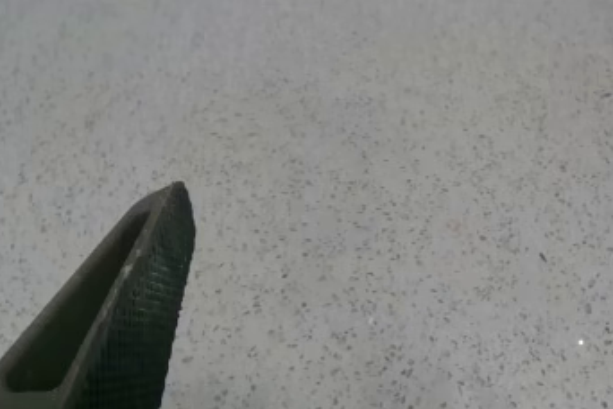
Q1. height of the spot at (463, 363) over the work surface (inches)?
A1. 0.0 in

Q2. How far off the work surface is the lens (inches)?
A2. 10.1 in

